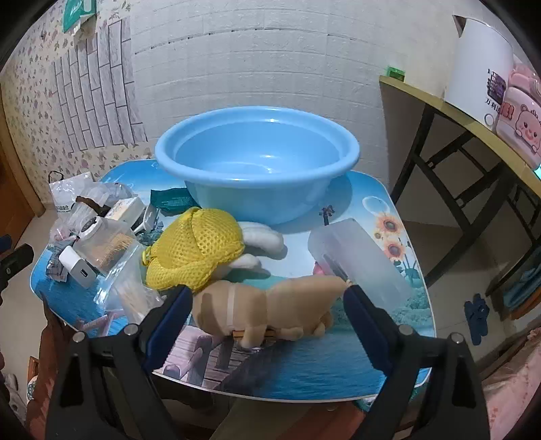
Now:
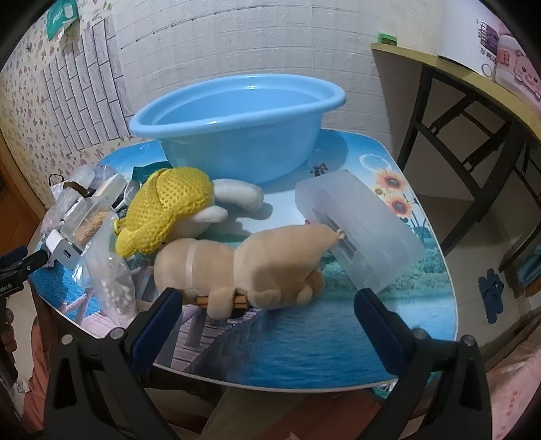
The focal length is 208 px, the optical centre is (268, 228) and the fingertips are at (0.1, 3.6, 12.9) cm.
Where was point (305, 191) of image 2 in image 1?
[318, 238]
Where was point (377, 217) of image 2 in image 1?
[377, 265]
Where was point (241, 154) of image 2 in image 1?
[264, 200]
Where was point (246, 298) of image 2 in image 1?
[275, 332]
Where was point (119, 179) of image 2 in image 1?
[137, 203]
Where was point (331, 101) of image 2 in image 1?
[348, 160]
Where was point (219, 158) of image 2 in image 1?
[244, 203]
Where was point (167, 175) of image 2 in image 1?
[202, 220]
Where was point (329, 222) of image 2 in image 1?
[339, 270]
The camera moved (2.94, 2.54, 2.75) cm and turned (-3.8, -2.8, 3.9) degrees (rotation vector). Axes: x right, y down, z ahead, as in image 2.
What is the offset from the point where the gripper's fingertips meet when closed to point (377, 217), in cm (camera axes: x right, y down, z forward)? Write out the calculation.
In image 1: (377, 265)
Lens distortion: too large to triangulate
Estimated depth ≈ 14.9 cm
Right of the camera ≈ 8.6 cm
Down from the camera ≈ -0.9 cm
From the fingertips = (right, down, depth) - fingertips = (8.6, -0.9, 14.9) - (0.1, 3.6, 12.9) = (8.5, -4.5, 2.0) cm
Between the fingers? no
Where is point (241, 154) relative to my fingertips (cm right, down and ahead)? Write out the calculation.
In image 1: (264, 200)
Lens distortion: too large to triangulate
Estimated depth ≈ 17.4 cm
Right of the camera ≈ -2.4 cm
Down from the camera ≈ -6.5 cm
From the fingertips = (right, down, depth) - fingertips = (-2.4, -6.5, 17.4) - (0.1, 3.6, 12.9) = (-2.5, -10.1, 4.5) cm
Between the fingers? no
